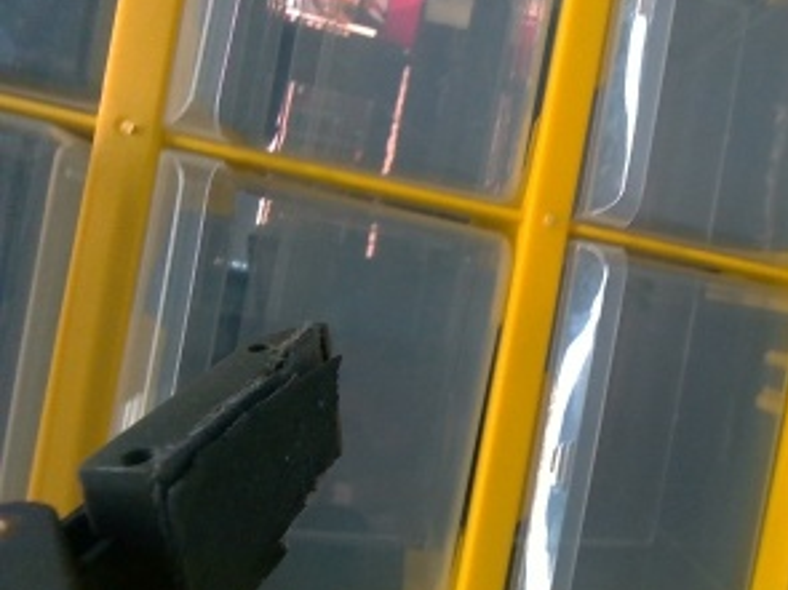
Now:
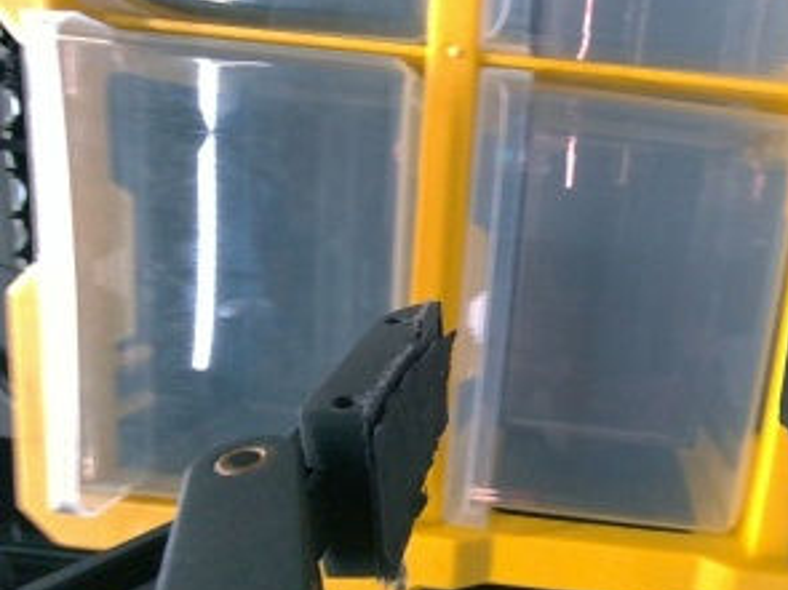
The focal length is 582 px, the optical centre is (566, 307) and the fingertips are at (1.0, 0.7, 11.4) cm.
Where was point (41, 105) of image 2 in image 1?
out of view
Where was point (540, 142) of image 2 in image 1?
[229, 234]
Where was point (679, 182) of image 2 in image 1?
[383, 284]
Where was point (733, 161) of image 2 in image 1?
[439, 268]
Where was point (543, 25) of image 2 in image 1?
[237, 115]
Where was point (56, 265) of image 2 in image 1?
out of view
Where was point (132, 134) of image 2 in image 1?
out of view
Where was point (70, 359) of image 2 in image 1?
out of view
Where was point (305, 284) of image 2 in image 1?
out of view
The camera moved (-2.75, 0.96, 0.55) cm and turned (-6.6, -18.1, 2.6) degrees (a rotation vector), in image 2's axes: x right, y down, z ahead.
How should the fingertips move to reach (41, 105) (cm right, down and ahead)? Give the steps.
Same point in image 1: out of view, so can't triangulate
Depth ≈ 13.3 cm
Right of the camera = (x - centre x) · depth / focal length = (41 - 566) · 13.3 / 582 = -12.0 cm
Down from the camera = (y - centre y) · depth / focal length = (105 - 307) · 13.3 / 582 = -4.6 cm
From the fingertips = (right, down, depth) - fingertips = (-12.0, -4.6, 13.3) - (1.0, 0.7, 11.4) = (-13.0, -5.3, 1.9) cm
Between the fingers? no
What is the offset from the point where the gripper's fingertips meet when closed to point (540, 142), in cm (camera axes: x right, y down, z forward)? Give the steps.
Same point in image 1: (229, 234)
Lens distortion: small
With the camera's turn undone = (229, 234) rotated by (6.6, 18.1, -2.6) degrees = (435, 187)
Shift in x = 435 - 540 = -105 px
Pixels from centre = 435 - 566 = -131 px
Depth = (focal length · move right - pixels from centre · move ahead) / shift = (582 · (-2.75) - (-131) · 0.55) / (-105) = (-1600.5 - (-72.05)) / (-105) = -1528.45 / (-105) = 14.6 cm
Right of the camera = (x - centre x) · depth / focal length = (540 - 566) · 14.6 / 582 = -0.7 cm
Down from the camera = (y - centre y) · depth / focal length = (142 - 307) · 14.6 / 582 = -4.1 cm
From the fingertips = (right, down, depth) - fingertips = (-0.7, -4.1, 14.6) - (1.0, 0.7, 11.4) = (-1.7, -4.8, 3.2) cm
Between the fingers? no
